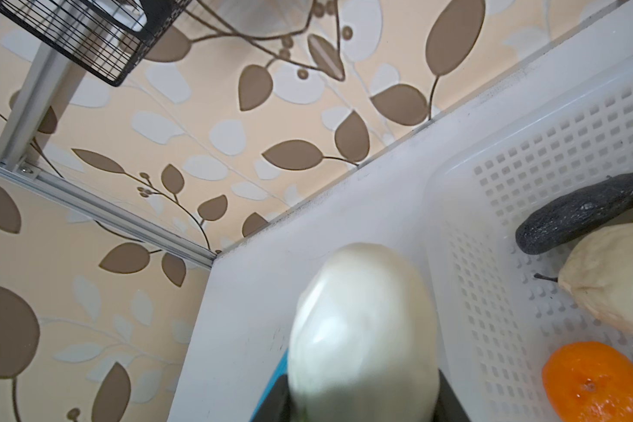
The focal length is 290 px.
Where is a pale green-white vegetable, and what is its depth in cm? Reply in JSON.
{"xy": [362, 371], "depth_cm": 7.0}
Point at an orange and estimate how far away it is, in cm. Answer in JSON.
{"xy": [602, 400], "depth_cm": 18.3}
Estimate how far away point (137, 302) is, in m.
0.66
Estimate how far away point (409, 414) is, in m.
0.07
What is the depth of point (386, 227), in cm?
43.8
